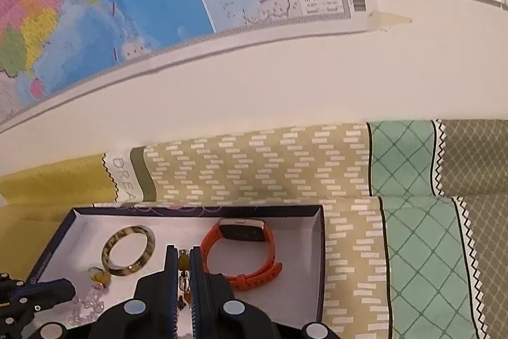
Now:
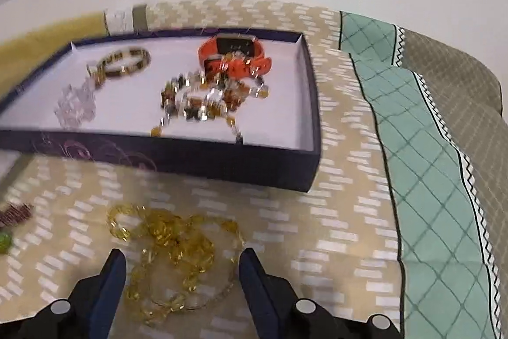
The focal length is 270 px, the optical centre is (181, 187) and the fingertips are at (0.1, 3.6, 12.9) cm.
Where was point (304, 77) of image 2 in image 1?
[317, 280]
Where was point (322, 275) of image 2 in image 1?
out of view
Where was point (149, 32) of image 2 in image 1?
[149, 206]
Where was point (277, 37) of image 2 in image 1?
[291, 213]
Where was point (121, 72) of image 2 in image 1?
[124, 271]
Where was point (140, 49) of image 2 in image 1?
[142, 228]
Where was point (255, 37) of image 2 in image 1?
[264, 222]
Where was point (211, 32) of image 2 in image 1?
[213, 213]
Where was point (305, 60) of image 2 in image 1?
[321, 249]
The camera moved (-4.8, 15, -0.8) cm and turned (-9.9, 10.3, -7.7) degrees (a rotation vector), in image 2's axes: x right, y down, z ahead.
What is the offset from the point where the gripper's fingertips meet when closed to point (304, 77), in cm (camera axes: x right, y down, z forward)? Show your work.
In image 1: (317, 280)
Lens distortion: too large to triangulate
Depth by eye ≈ 20.2 cm
Right of the camera ≈ 10.7 cm
Down from the camera ≈ -9.5 cm
Offset = (right, down, depth) − fingertips = (10.7, -9.5, 20.2) − (0.1, 3.6, 12.9) = (10.6, -13.1, 7.3) cm
Between the fingers? no
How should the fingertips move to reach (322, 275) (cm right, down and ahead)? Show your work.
In image 1: out of view, so can't triangulate
Depth by eye ≈ 11.3 cm
Right of the camera ≈ 6.8 cm
Down from the camera ≈ 4.3 cm
Offset = (right, down, depth) − fingertips = (6.8, 4.3, 11.3) − (0.1, 3.6, 12.9) = (6.7, 0.7, -1.6) cm
Between the fingers? no
